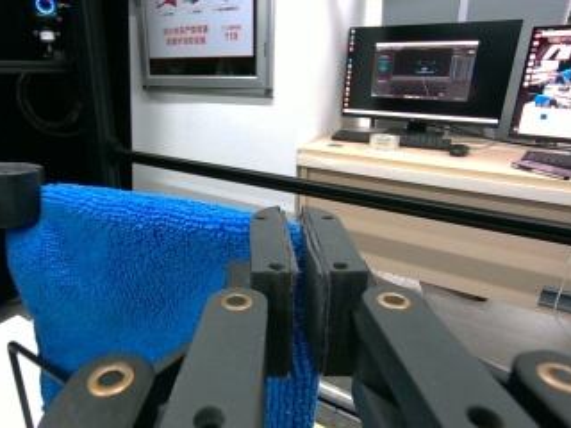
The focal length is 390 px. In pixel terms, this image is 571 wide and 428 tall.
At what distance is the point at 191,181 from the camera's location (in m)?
1.690

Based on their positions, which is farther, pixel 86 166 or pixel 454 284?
pixel 86 166

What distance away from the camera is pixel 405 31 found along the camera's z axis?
5.005ft

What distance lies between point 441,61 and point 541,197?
26.41 inches

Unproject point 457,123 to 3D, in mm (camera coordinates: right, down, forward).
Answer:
(656, -346, 1536)

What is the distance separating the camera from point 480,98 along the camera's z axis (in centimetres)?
146.9

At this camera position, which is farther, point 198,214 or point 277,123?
point 277,123

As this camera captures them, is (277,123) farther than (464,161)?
Yes

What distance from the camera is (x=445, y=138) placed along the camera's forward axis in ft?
5.292

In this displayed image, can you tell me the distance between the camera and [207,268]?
123 millimetres

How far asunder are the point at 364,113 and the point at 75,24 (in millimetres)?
1163

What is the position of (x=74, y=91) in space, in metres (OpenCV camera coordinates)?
(-0.827, -0.478, 1.449)

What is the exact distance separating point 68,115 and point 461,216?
141.8 cm

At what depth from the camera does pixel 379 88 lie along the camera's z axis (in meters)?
1.633

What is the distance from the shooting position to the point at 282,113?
1386mm

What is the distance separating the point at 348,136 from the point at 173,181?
0.795 meters

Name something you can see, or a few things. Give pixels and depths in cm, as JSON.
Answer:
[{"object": "framed sign", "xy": [204, 40], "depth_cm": 143.3}]

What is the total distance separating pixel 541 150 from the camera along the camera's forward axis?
136.9cm
